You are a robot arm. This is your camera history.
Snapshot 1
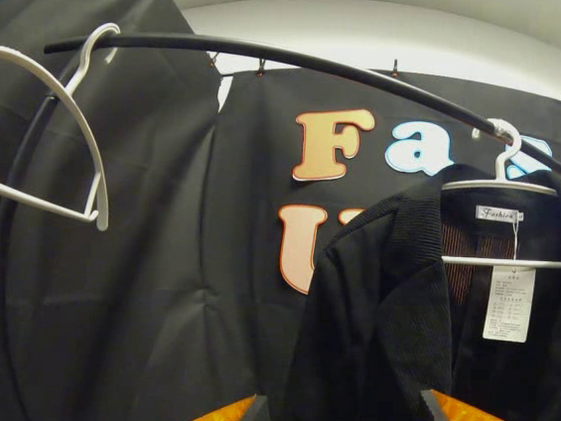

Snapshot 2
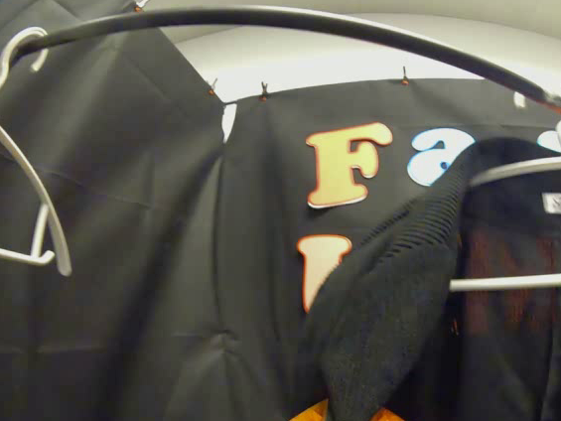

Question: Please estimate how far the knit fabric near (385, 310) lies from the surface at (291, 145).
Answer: Straight line: 99 cm.

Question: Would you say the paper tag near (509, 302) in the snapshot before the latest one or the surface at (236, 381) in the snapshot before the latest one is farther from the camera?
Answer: The surface at (236, 381) in the snapshot before the latest one, by depth.

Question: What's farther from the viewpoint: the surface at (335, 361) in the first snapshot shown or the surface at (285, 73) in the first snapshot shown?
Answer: I think the surface at (285, 73) in the first snapshot shown.

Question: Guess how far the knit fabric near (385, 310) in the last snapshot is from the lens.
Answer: 12 cm from the camera.

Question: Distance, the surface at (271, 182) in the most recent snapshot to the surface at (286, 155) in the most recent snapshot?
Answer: That's roughly 11 cm.

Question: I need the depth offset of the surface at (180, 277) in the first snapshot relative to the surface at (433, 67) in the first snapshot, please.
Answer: Something like -26 cm.

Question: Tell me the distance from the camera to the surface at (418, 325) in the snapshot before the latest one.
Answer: Somewhere near 26 cm.

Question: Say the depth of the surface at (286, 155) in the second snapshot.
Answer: About 105 cm from the camera.

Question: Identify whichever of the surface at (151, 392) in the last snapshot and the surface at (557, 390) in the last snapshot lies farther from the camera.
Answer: The surface at (151, 392) in the last snapshot is the more distant one.

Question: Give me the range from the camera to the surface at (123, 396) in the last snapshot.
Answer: That's 56 cm.

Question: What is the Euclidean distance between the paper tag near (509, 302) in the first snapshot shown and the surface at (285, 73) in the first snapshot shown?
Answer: Roughly 122 cm in a straight line.

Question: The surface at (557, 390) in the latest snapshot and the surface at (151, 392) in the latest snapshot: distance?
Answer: roughly 83 cm

